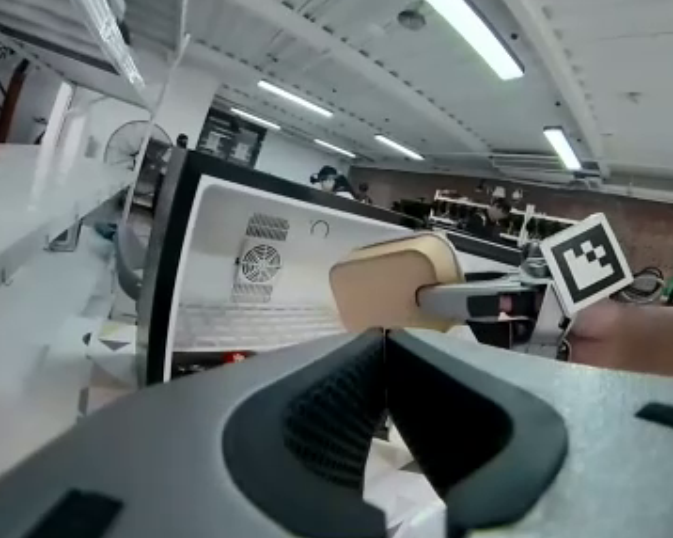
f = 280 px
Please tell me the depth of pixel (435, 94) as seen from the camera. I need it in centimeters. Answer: That's 286.8 cm.
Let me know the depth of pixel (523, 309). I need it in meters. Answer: The depth is 0.227 m.
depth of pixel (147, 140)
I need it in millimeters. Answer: Roughly 1548 mm.
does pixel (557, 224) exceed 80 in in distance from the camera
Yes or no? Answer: Yes.
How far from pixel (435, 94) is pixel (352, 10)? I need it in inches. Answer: It's about 61.3 in.
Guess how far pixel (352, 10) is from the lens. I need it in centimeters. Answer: That's 178.5 cm.
